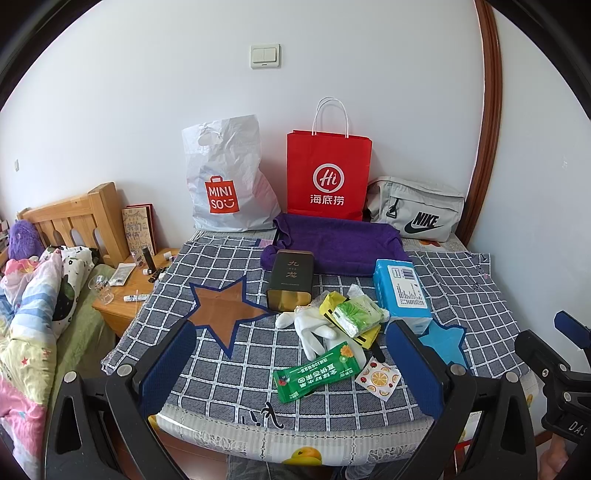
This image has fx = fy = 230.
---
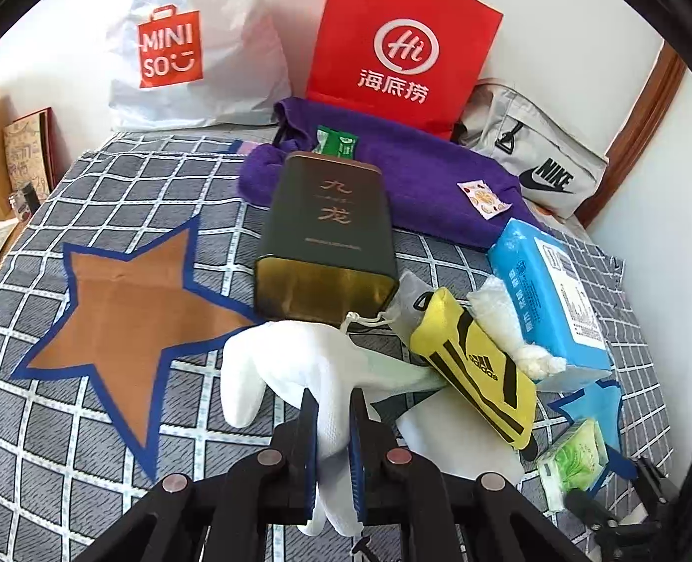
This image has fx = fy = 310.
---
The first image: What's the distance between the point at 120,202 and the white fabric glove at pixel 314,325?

954 mm

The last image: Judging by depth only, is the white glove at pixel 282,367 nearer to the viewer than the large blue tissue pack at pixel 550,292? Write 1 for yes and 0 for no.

1

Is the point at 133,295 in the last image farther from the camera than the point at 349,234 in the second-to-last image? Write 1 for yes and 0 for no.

0

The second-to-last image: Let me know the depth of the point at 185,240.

875 mm

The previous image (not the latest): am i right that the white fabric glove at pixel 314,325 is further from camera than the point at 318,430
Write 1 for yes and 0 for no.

1

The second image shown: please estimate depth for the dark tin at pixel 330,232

170 mm

